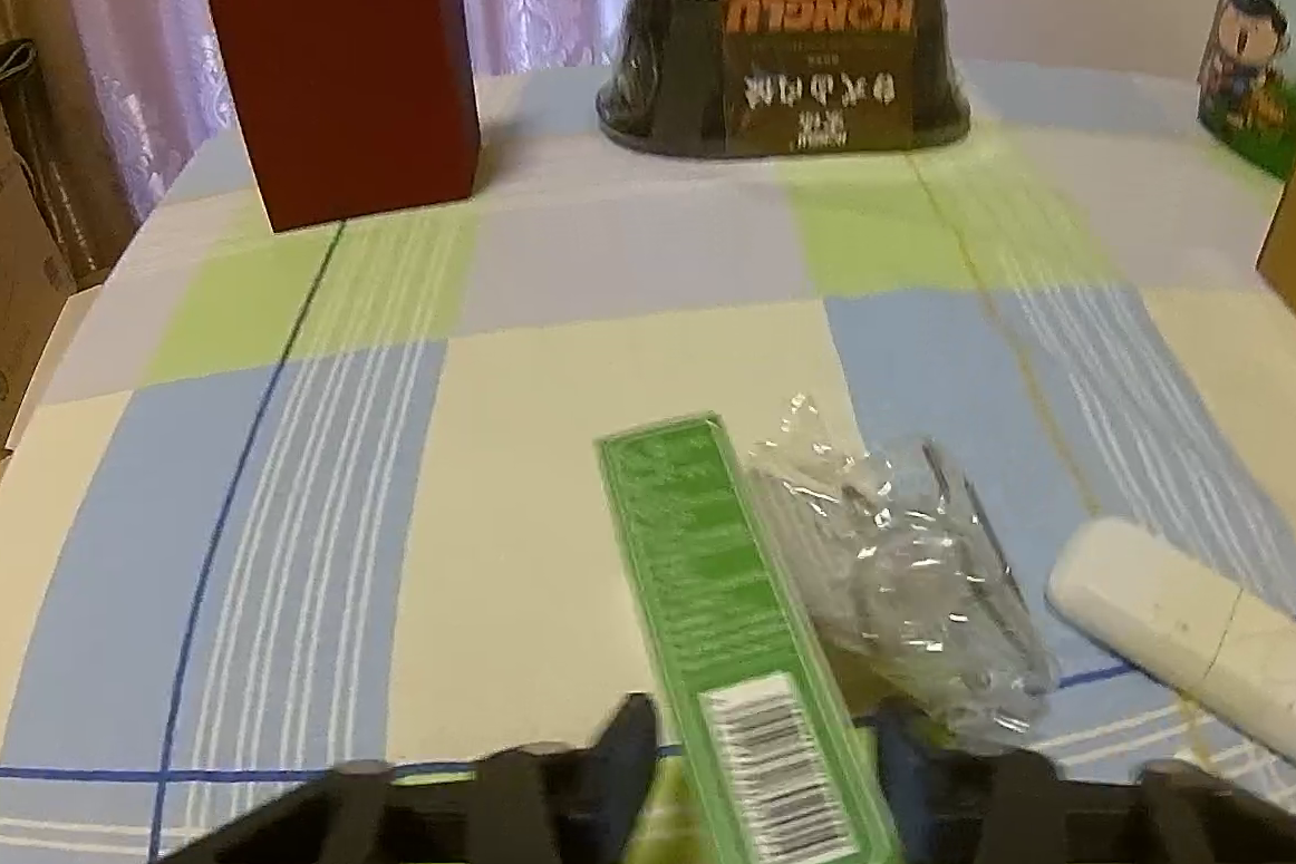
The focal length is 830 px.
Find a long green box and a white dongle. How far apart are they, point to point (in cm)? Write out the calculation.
Long green box: at (745, 625), depth ≈ 15.9 cm
White dongle: at (1214, 648), depth ≈ 20.4 cm
Difference in the image plane ≈ 12.8 cm
Depth difference = 20.4 - 15.9 = 4.5 cm
Distance = sqrt(difference in the image plane^2 + depth difference^2) = sqrt(12.8^2 + 4.5^2) = 13.6 cm
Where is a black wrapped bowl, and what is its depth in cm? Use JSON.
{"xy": [790, 57], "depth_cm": 36.3}
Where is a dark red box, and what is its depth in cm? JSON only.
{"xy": [344, 90], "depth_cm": 29.8}
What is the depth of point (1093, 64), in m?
0.727
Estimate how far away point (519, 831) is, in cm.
8.1
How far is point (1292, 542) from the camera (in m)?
0.249
